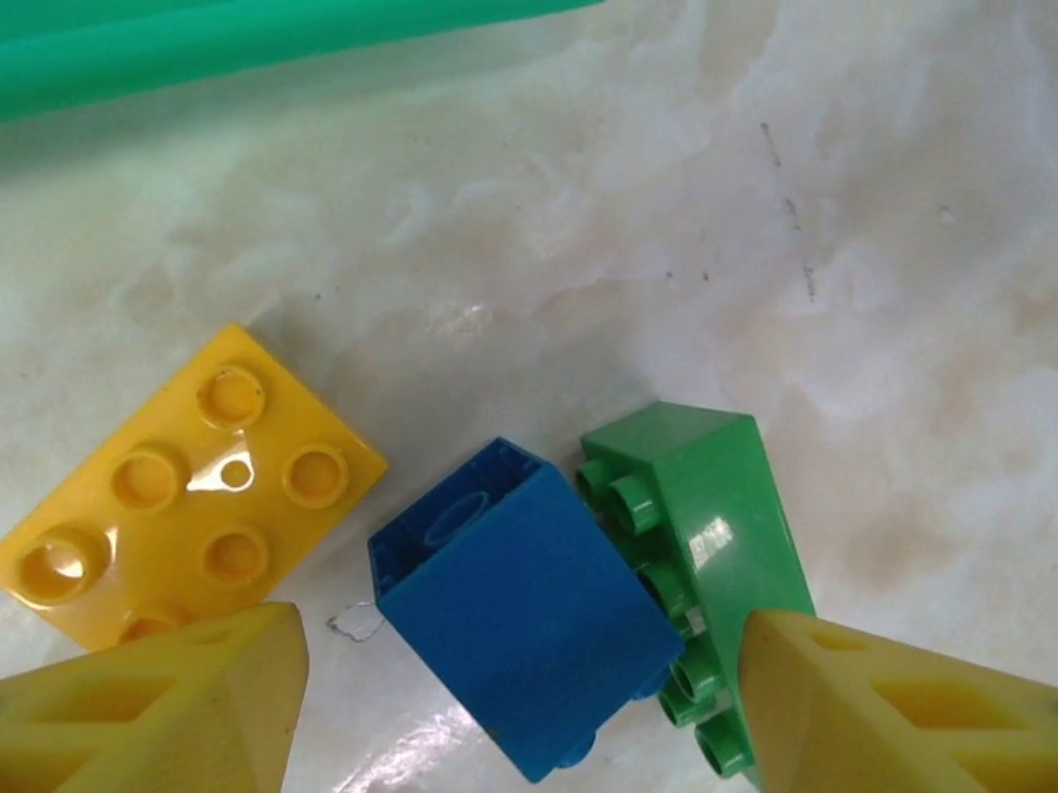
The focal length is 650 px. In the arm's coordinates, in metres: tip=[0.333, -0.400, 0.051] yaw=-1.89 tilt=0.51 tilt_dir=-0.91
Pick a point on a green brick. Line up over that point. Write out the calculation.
Green brick: at (678, 479)
Spot straight below the gripper: (522, 637)
Error right in the image ≈ 0.024 m
Error up in the image ≈ 0.022 m
Image right, in the arm's axes = (cos(yaw), sin(yaw)) = (cos(-1.89), sin(-1.89)) = (-0.314, -0.949)
Image up, in the arm's axes = (-sin(yaw), cos(yaw)) = (0.949, -0.314)
Move = error right × image right + error up × image up = 0.024 × (-0.314, -0.949) + 0.022 × (0.949, -0.314) = (0.013, -0.030) m
Target = tip + move = (0.333, -0.400) + (0.013, -0.030) = (0.346, -0.430) m
Distance to move = √(0.013² + (-0.030)²) = 0.033 m
Lined up to begin with (within 0.02 m)? 0.033 ≥ 0.02, so no
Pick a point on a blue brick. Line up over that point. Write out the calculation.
Blue brick: at (501, 579)
Spot straight below the gripper: (522, 637)
Error right in the image ≈ -0.003 m
Error up in the image ≈ 0.009 m
Image right, in the arm's axes = (cos(yaw), sin(yaw)) = (cos(-1.89), sin(-1.89)) = (-0.314, -0.949)
Image up, in the arm's axes = (-sin(yaw), cos(yaw)) = (0.949, -0.314)
Move = error right × image right + error up × image up = -0.003 × (-0.314, -0.949) + 0.009 × (0.949, -0.314) = (0.009, 0.000) m
Target = tip + move = (0.333, -0.400) + (0.009, 0.000) = (0.342, -0.400) m
Distance to move = √(0.009² + 0.000²) = 0.009 m
Lined up to begin with (within 0.02 m)? 0.009 < 0.02, so yes
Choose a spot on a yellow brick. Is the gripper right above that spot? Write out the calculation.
Yellow brick: at (215, 488)
Spot straight below the gripper: (522, 637)
Error right in the image ≈ -0.043 m
Error up in the image ≈ 0.022 m
Image right, in the arm's axes = (cos(yaw), sin(yaw)) = (cos(-1.89), sin(-1.89)) = (-0.314, -0.949)
Image up, in the arm's axes = (-sin(yaw), cos(yaw)) = (0.949, -0.314)
Move = error right × image right + error up × image up = -0.043 × (-0.314, -0.949) + 0.022 × (0.949, -0.314) = (0.034, 0.034) m
Target = tip + move = (0.333, -0.400) + (0.034, 0.034) = (0.367, -0.366) m
Distance to move = √(0.034² + 0.034²) = 0.048 m
Lined up (within 0.02 m)? 0.048 ≥ 0.02, so no
